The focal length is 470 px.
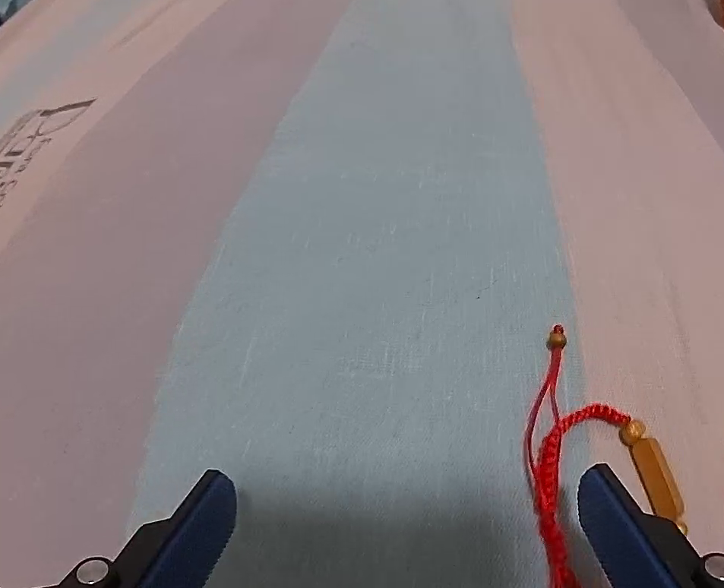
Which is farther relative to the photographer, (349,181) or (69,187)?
(69,187)

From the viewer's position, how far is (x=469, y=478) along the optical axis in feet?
0.414

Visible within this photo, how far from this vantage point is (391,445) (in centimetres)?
13.5

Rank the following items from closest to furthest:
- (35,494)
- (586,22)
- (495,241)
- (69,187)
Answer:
(35,494) → (495,241) → (69,187) → (586,22)

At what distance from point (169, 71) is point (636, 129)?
0.340 m

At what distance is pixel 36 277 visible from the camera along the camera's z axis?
194 mm

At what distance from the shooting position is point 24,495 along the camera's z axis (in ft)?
0.421

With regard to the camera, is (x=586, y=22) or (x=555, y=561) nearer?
(x=555, y=561)

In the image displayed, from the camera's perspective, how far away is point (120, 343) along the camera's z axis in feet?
0.541

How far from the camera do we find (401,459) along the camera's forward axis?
5.17 inches

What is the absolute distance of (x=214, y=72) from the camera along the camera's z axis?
1.004ft

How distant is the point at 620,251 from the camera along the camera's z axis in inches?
7.11

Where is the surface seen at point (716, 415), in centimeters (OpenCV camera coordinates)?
(12.9, 4.1, 13.0)

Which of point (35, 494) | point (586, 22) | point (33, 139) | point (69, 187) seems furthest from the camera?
point (586, 22)

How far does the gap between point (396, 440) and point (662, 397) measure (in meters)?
0.096

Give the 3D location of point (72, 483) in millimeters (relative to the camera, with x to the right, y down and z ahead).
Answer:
(-104, 62, 131)

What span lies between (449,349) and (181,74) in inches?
11.82

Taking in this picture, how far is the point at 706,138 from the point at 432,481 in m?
0.301

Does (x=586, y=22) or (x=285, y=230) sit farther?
(x=586, y=22)

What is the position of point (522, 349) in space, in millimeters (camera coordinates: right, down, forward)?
(55, 18, 152)

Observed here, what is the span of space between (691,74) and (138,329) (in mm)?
467

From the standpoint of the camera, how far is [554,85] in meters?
0.276
